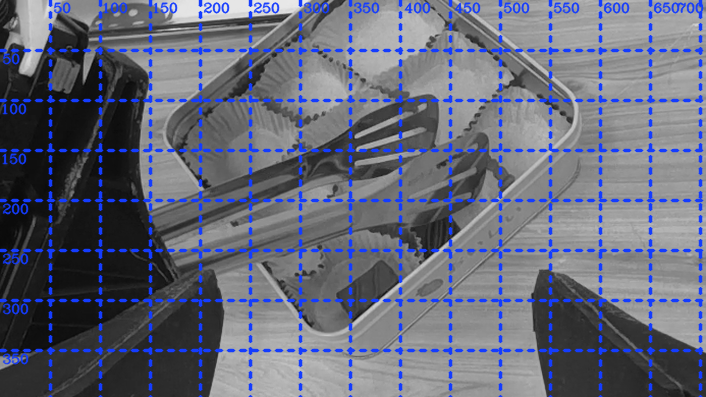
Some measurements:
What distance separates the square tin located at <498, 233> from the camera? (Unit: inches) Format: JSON {"value_in": 13.9}
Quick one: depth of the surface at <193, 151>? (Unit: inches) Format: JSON {"value_in": 16.5}
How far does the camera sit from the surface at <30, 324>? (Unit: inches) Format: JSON {"value_in": 8.1}
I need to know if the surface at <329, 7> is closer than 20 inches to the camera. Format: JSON {"value": true}
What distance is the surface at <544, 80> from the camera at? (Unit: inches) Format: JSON {"value_in": 13.8}
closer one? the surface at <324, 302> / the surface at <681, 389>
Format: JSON {"value": "surface at <681, 389>"}
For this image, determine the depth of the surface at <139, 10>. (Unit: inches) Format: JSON {"value_in": 20.7}
